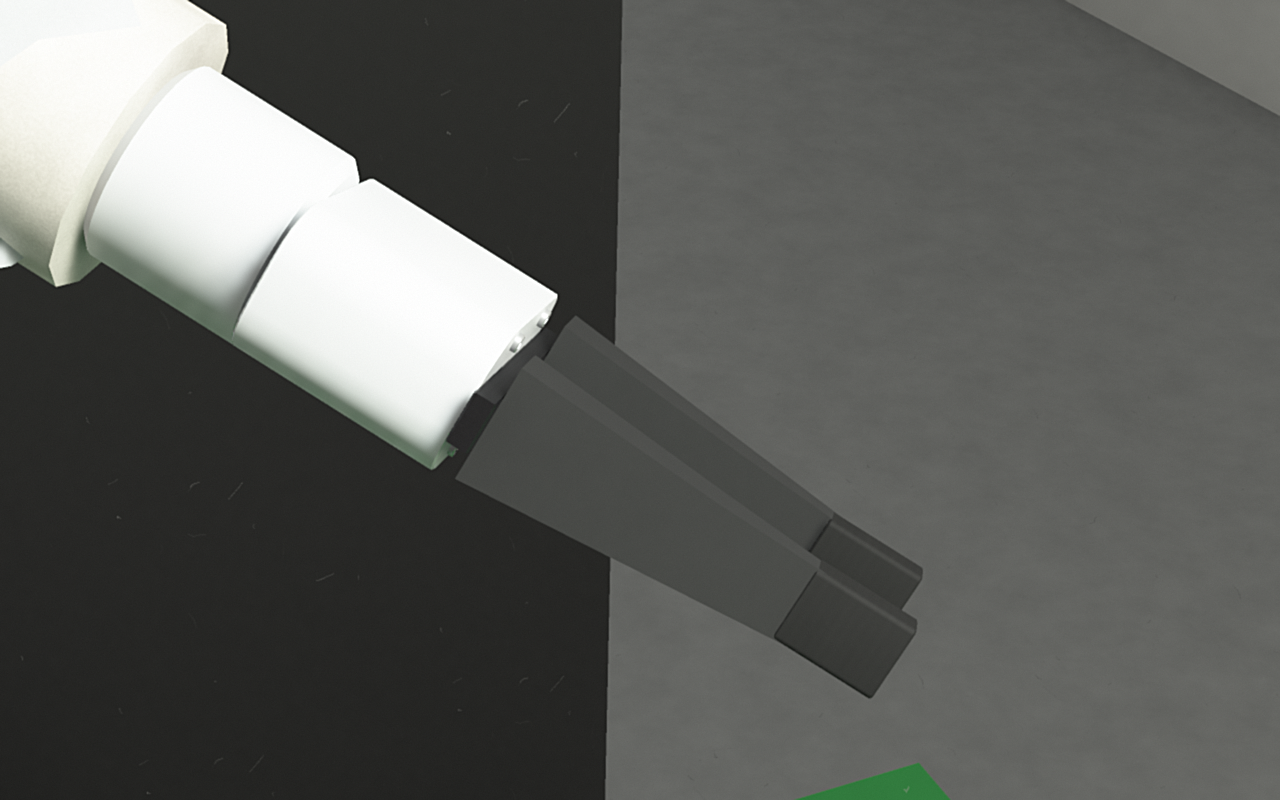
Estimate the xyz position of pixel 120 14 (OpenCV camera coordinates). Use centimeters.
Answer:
(-12.0, -8.9, 55.0)

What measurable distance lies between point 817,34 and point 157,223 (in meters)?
3.07

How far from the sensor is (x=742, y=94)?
3370 mm

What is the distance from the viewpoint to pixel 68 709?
1.22 meters

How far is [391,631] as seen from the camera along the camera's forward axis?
50.80 inches

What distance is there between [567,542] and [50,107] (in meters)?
0.79

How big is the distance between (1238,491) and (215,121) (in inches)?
82.78

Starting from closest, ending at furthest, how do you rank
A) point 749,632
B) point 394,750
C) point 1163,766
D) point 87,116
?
point 87,116, point 394,750, point 1163,766, point 749,632

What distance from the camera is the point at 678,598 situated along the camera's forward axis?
2.33 meters

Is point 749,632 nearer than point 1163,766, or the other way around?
point 1163,766

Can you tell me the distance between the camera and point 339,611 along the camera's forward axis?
1.27 m

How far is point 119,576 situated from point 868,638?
720 mm

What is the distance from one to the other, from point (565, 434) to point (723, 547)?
45mm

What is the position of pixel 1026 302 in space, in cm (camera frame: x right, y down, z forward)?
(46.5, -11.7, 286.7)

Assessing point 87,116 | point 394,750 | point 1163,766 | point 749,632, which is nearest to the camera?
point 87,116

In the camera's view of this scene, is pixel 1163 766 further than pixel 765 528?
Yes

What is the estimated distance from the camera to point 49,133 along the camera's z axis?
1.784 ft

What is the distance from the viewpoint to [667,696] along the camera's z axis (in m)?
2.20

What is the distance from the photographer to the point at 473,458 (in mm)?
547

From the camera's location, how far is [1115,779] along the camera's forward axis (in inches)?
83.39

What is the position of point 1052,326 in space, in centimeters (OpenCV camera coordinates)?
(48.8, -8.7, 281.9)

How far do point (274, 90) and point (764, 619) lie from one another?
61.6cm

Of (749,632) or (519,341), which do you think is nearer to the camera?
(519,341)
